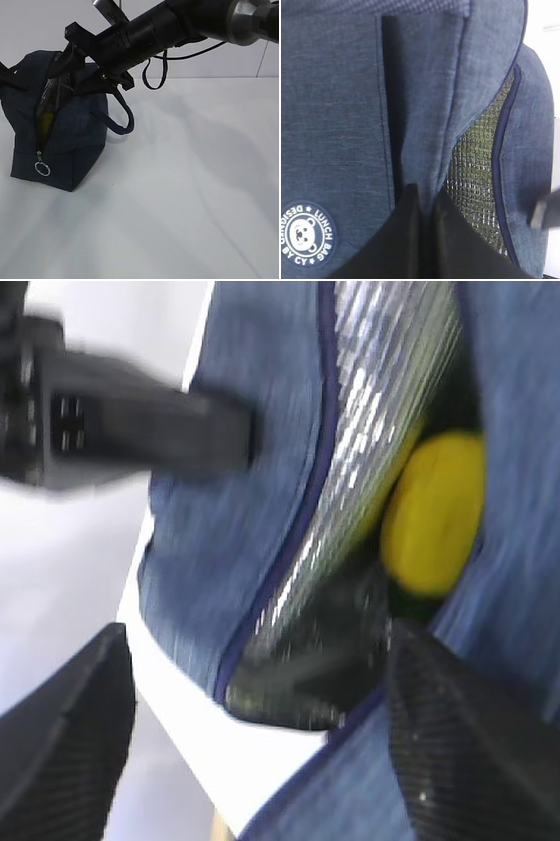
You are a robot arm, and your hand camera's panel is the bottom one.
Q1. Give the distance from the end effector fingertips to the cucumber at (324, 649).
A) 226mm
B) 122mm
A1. B

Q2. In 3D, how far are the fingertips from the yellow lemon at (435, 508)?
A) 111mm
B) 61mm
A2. A

